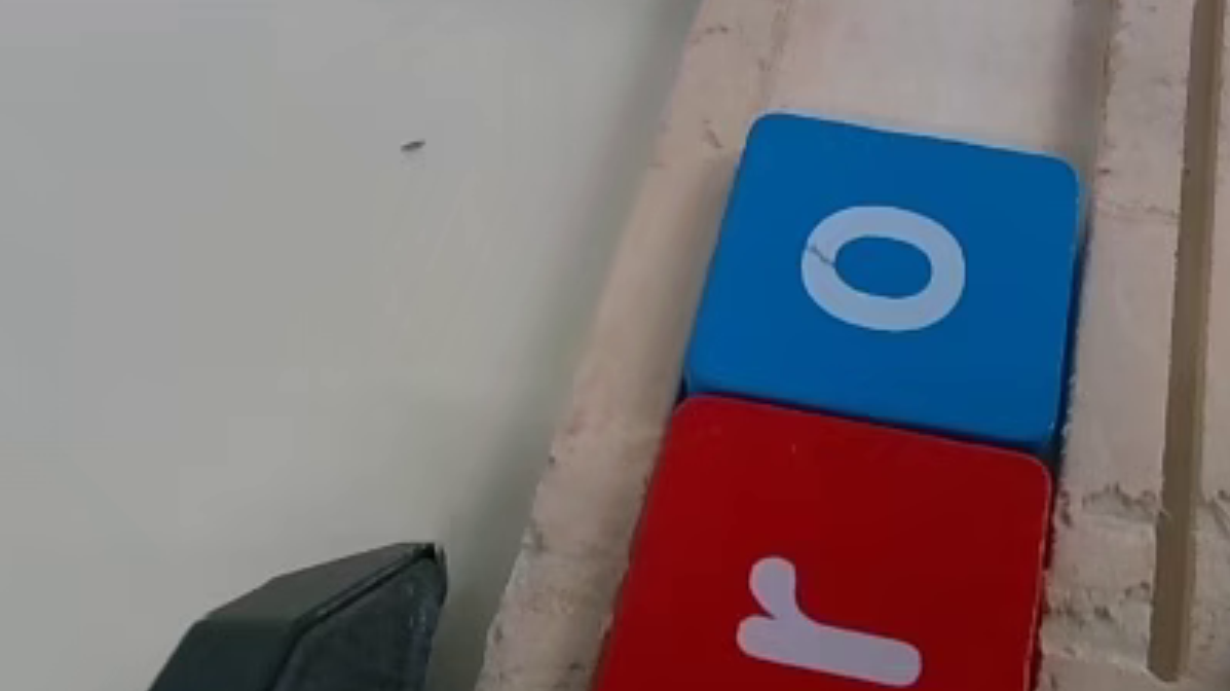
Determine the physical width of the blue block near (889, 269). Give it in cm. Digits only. 3.1
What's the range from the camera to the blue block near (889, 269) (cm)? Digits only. 10.2
